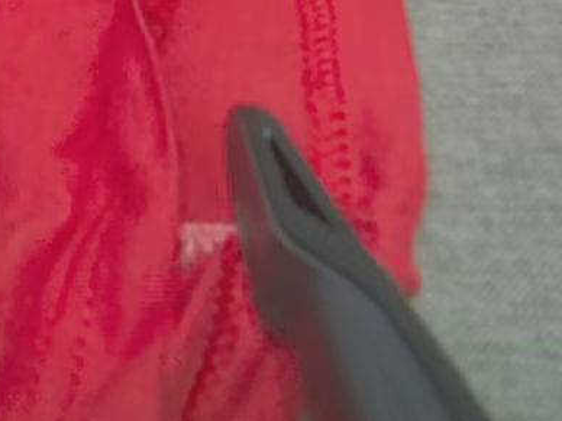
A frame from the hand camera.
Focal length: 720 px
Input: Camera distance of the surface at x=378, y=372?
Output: It's roughly 0.075 meters from the lens.
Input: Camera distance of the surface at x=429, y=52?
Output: It's roughly 0.118 meters from the lens.
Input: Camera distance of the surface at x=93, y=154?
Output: It's roughly 0.104 meters from the lens.
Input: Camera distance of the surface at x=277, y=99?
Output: It's roughly 0.112 meters from the lens.
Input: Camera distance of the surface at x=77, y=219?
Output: It's roughly 0.100 meters from the lens.
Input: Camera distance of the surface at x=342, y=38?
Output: It's roughly 0.117 meters from the lens.
